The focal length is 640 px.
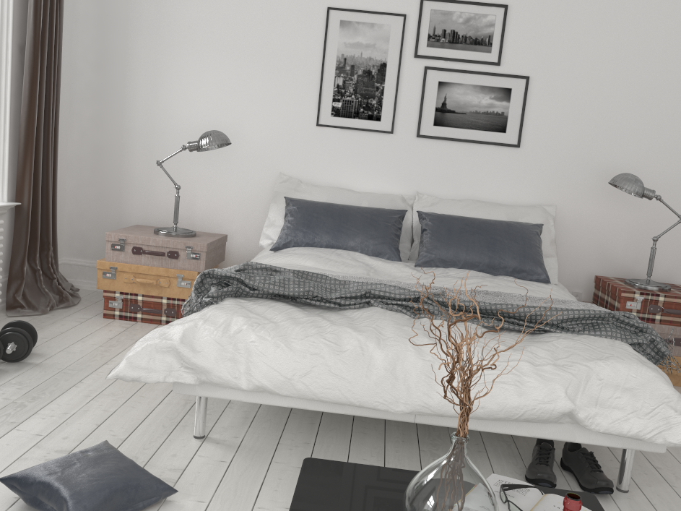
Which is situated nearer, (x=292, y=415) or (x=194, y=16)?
(x=292, y=415)

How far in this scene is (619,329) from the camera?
268 centimetres

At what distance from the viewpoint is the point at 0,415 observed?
2596 mm

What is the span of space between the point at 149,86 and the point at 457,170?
228cm

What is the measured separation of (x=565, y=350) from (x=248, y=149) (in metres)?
2.85

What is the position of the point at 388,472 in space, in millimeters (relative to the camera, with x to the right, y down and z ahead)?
(134, 601, 1784)

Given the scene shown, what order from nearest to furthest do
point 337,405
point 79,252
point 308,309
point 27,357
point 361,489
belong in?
point 361,489
point 337,405
point 308,309
point 27,357
point 79,252

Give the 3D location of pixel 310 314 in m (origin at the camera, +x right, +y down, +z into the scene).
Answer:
(-0.13, 0.24, 2.67)

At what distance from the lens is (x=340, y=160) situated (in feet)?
14.9

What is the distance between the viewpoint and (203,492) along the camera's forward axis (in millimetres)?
2177

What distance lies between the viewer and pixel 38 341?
3535 millimetres

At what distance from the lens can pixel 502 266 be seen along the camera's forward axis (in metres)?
3.88

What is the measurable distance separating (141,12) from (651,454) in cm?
416

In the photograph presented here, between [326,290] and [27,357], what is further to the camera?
[27,357]

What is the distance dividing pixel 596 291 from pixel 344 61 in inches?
91.9

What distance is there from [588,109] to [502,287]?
1754 millimetres

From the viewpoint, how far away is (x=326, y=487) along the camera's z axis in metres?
1.67

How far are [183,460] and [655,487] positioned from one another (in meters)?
1.84

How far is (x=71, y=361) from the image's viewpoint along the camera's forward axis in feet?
10.8

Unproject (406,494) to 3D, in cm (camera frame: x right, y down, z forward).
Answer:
(14, 52, 140)

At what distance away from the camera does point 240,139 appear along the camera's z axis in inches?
180

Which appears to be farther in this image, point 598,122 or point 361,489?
point 598,122

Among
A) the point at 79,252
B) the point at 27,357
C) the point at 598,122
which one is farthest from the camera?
the point at 79,252
